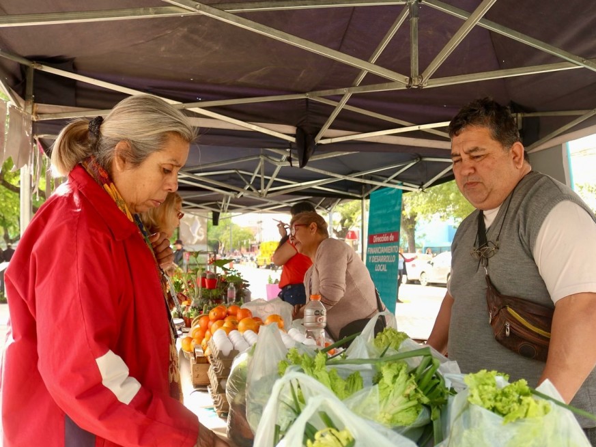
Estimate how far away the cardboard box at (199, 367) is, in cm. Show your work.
Edges: (198, 346), (201, 388)
Real size ≈ 20.1 cm
Size in pixels = √((201 - 198)² + (388 - 346)²) = 42 px
Focal length ≈ 510 px
Depth = focal length · real size / size in pixels = 510 · 20.1 / 42 = 244.1 cm
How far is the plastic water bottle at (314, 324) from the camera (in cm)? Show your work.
Edges: (316, 294), (316, 345)
Real size ≈ 32.6 cm
Size in pixels = 345 - 294 = 51 px
Depth = focal length · real size / size in pixels = 510 · 32.6 / 51 = 326.0 cm
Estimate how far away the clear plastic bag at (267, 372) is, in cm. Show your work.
Edges: (278, 328), (247, 421)
Real size ≈ 25.0 cm
Size in pixels = √((278 - 247)² + (421 - 328)²) = 98 px
Depth = focal length · real size / size in pixels = 510 · 25.0 / 98 = 130.1 cm
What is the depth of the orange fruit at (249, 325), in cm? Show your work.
Edges: (237, 324), (260, 324)
Real size ≈ 11.1 cm
Size in pixels = 260 - 237 = 23 px
Depth = focal length · real size / size in pixels = 510 · 11.1 / 23 = 246.1 cm
